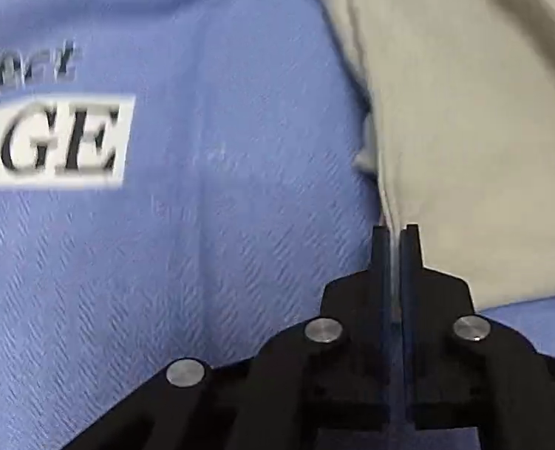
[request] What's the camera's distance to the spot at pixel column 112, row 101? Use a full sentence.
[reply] From the viewpoint of this photo, the spot at pixel column 112, row 101 is 14.6 cm away.
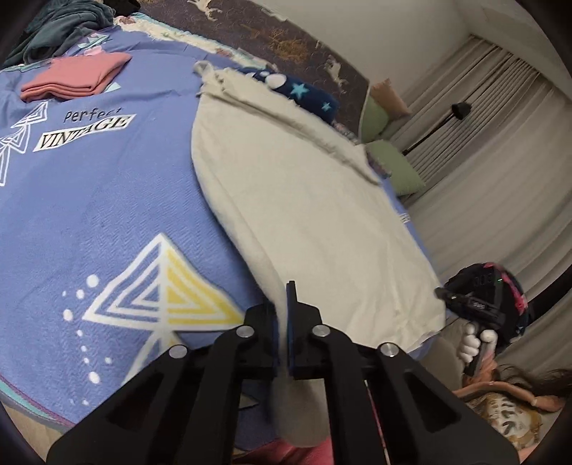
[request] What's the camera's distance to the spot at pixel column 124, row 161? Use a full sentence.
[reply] From the viewpoint of this photo, the spot at pixel column 124, row 161 is 13.5 cm away.
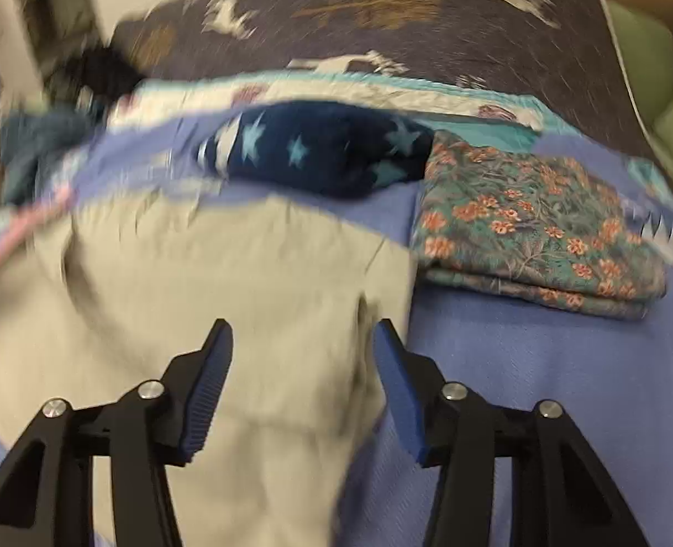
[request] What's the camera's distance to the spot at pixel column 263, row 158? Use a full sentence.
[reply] From the viewpoint of this photo, the spot at pixel column 263, row 158 is 32.9 cm away.
